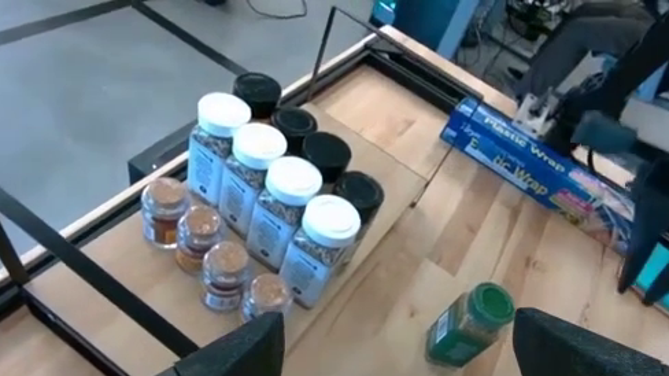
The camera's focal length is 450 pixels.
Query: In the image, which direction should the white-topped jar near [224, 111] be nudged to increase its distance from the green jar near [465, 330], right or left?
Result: left
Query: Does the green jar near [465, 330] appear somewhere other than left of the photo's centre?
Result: yes
